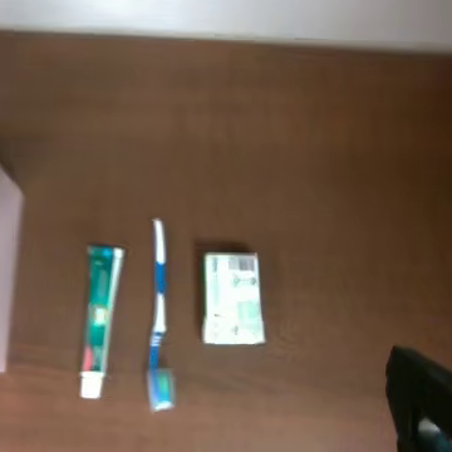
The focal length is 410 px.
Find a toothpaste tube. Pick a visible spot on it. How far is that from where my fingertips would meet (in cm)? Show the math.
Where the fingertips would meet: pixel (170, 374), depth ~ 9.5 cm
Toothpaste tube: pixel (106, 256), depth ~ 42.4 cm
Ahead = object depth - fingertip depth = 42.4 - 9.5 = 32.9 cm
Right of the fingertips ~ -6.7 cm
Down from the fingertips ~ -0.2 cm
Total distance = sqrt(ahead**2 + right**2 + down**2) = sqrt(32.9**2 + (-6.7)**2 + (-0.2)**2) = 33.6 cm
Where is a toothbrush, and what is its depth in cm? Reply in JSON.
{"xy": [158, 376], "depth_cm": 38.8}
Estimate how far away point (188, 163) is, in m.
0.47
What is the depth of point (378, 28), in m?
0.50
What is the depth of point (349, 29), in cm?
50.3
